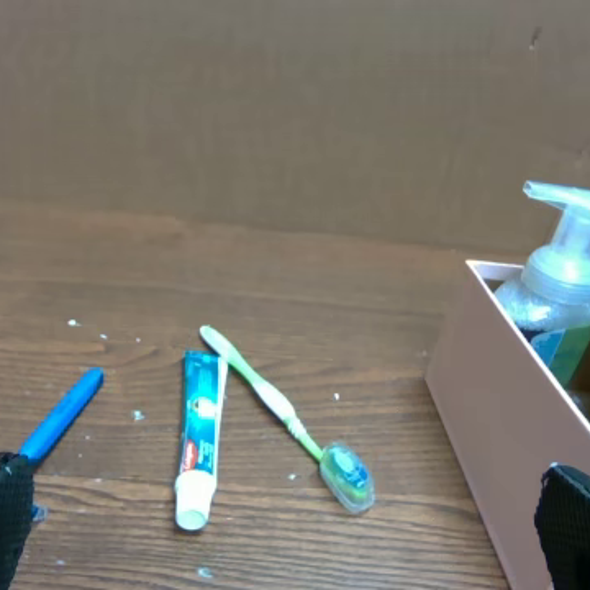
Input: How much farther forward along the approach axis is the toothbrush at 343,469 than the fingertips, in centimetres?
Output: 15.4 centimetres
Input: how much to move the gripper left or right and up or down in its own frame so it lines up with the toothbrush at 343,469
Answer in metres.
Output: right: 0.034 metres; down: 0.146 metres
